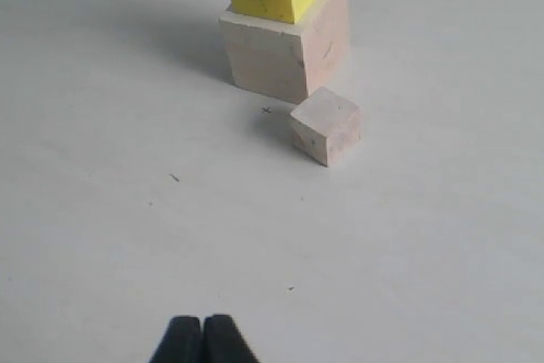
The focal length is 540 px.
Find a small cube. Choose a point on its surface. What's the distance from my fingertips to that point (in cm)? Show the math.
Where the fingertips would meet: at (202, 357), depth ≈ 12.0 cm
Small cube: at (327, 125), depth ≈ 41.8 cm
Forward = object depth − fingertip depth = 41.8 − 12.0 = 29.8 cm
Right of the fingertips ≈ 10.1 cm
Down from the fingertips ≈ -9.6 cm
Straight-line distance = √(forward² + right² + down²) = √(29.8² + 10.1² + (-9.6)²) = 32.9 cm
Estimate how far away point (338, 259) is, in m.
0.40
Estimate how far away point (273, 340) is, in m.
0.38
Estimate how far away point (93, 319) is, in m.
0.42
